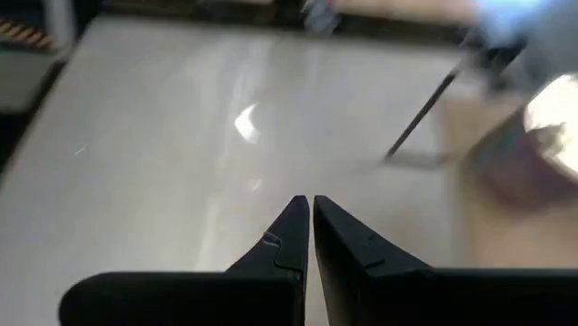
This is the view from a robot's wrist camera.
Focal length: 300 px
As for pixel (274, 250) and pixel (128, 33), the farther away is pixel (128, 33).
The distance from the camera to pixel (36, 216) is fifteen inches.
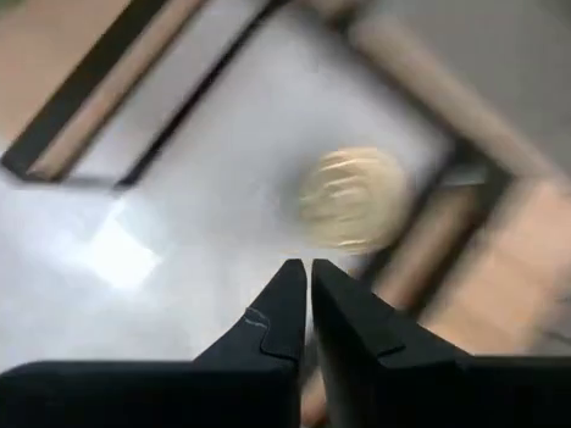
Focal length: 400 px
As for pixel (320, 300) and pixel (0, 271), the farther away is pixel (0, 271).
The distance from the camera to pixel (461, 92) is fifteen inches.
